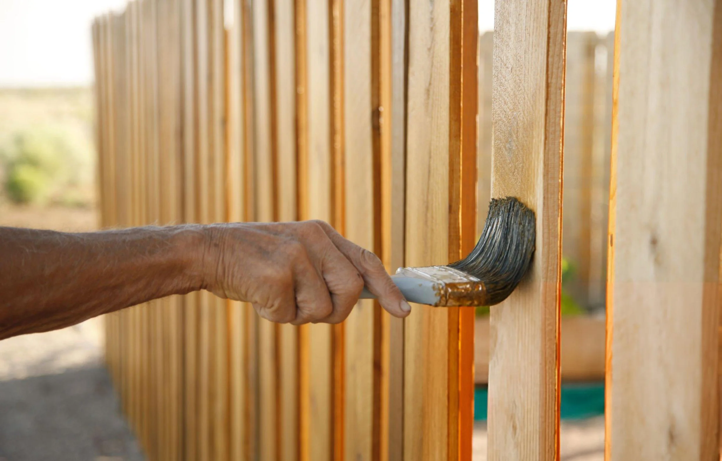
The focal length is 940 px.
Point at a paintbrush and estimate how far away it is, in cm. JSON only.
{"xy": [479, 265], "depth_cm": 81.8}
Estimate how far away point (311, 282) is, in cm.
83.6
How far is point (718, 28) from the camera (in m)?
0.773
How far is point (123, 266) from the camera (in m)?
0.848
